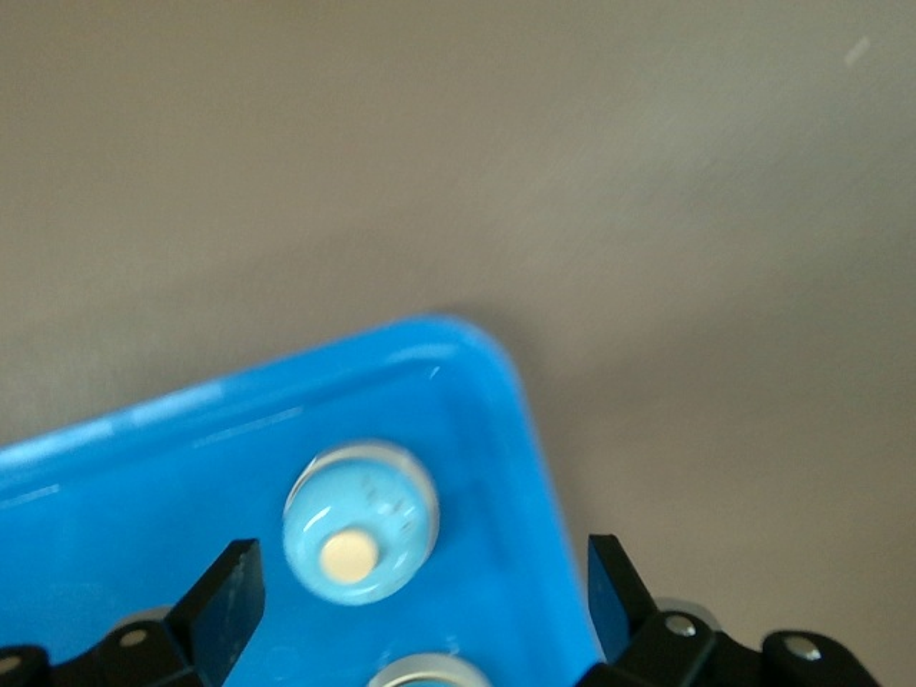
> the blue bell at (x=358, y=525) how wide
about 61 mm
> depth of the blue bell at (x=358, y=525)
about 207 mm
